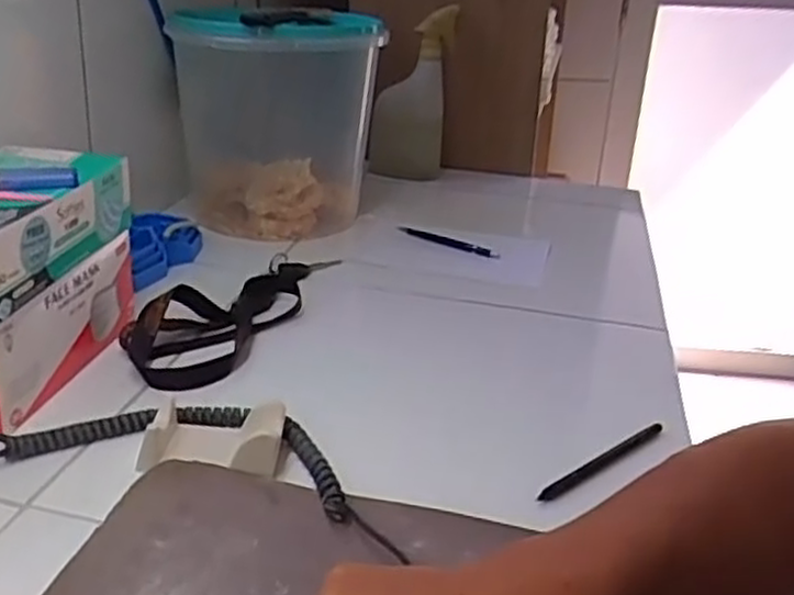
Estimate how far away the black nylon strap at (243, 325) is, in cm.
73.8
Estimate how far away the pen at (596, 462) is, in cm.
55.2
